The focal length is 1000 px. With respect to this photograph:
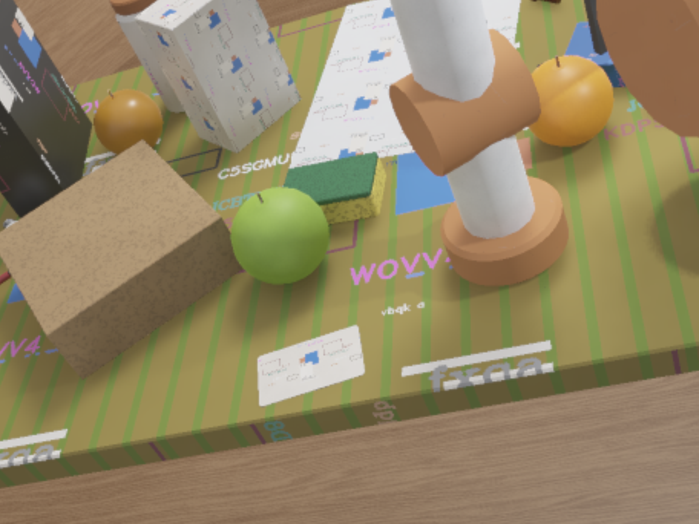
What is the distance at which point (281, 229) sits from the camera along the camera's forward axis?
0.808 meters

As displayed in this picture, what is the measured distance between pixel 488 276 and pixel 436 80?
0.555 ft

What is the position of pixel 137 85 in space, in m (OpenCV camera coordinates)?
(-0.256, -0.213, 1.226)

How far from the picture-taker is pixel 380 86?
1.034 metres

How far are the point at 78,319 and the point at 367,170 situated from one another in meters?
0.277

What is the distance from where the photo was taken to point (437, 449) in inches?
72.40

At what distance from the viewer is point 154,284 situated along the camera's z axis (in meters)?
0.855

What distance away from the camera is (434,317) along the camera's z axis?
0.770 meters

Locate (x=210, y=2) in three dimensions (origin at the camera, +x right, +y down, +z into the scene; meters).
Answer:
(-0.130, -0.244, 0.961)

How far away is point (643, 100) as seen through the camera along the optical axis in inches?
15.87

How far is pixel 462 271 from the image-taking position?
779 mm

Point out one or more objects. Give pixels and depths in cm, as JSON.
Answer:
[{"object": "box", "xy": [2, 94], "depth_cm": 98.7}, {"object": "card", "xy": [310, 365], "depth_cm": 77.8}]

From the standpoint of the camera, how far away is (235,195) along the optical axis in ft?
3.228
